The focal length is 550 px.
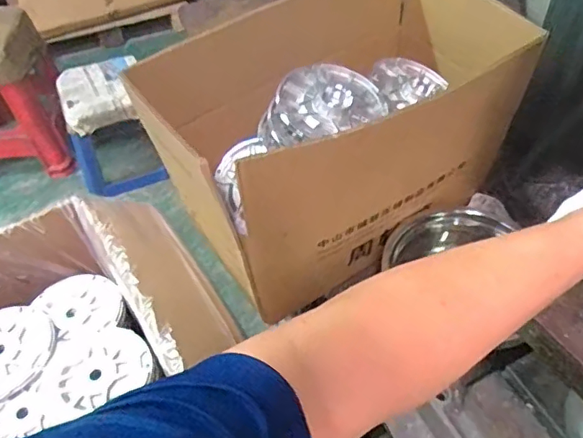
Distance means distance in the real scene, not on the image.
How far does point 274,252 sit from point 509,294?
15.20 inches

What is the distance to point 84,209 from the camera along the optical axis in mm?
792

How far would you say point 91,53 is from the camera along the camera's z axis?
229.1 centimetres

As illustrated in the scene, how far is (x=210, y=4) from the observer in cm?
140.6

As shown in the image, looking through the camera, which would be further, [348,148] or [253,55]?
[253,55]

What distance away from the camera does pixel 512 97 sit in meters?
0.728

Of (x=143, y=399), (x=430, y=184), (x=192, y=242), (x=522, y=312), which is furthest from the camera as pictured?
(x=192, y=242)

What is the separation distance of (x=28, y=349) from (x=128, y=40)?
6.437ft

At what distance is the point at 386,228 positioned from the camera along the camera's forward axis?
2.568ft

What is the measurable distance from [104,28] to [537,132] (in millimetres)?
1984

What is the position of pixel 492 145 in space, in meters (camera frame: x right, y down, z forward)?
(0.306, -0.112, 0.821)

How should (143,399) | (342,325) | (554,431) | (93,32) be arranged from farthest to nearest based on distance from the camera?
(93,32) → (554,431) → (342,325) → (143,399)

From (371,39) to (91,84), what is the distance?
1.113 metres

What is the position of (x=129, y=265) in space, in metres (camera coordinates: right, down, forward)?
(-0.211, 0.061, 0.725)

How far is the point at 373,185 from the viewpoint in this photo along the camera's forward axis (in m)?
0.679

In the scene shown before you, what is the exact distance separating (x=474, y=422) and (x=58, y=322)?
57.0 cm

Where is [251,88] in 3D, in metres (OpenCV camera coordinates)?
(-0.059, -0.193, 0.812)

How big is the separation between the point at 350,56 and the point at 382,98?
206 millimetres

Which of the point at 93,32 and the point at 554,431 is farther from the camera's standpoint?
the point at 93,32

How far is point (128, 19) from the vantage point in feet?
7.782

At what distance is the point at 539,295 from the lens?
1.177 feet

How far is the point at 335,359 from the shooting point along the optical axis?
0.314 metres
